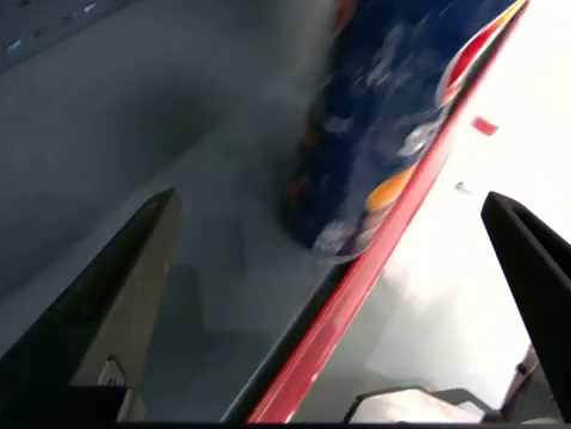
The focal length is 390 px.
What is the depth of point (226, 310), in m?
0.227
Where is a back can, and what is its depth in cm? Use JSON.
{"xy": [409, 43], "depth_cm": 12.7}
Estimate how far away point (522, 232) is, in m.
0.103
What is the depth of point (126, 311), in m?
0.085
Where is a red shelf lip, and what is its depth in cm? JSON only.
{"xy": [275, 409], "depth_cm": 21.6}
